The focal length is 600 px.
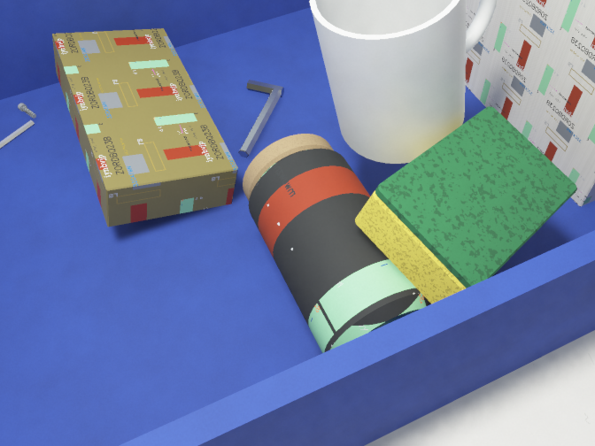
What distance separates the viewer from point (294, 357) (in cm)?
36.8

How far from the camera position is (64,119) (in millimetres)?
500

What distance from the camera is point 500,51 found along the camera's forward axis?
1.462 ft

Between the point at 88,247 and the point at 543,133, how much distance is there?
1.107 ft

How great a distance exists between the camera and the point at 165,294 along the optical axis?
1.304 ft

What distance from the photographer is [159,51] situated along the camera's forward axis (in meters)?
0.49

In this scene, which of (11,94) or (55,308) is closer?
(55,308)

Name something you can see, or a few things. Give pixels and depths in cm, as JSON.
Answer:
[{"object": "sponge", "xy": [464, 205], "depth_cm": 30.6}, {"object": "box", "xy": [142, 126], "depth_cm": 42.3}, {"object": "hex key", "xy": [264, 113], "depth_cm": 48.4}]

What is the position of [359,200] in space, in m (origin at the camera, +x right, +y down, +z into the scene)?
(0.036, -0.013, 0.352)

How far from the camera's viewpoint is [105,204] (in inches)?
15.38

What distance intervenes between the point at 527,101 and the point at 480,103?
0.190 feet

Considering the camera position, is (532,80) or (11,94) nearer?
(532,80)

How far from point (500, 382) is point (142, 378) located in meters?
0.21

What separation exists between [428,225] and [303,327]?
0.408 ft

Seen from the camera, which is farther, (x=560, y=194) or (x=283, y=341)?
(x=283, y=341)

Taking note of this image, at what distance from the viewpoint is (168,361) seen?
36.9cm

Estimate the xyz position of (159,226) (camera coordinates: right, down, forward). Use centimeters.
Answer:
(-9.9, 0.3, 43.0)

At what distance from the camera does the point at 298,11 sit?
1.892 ft
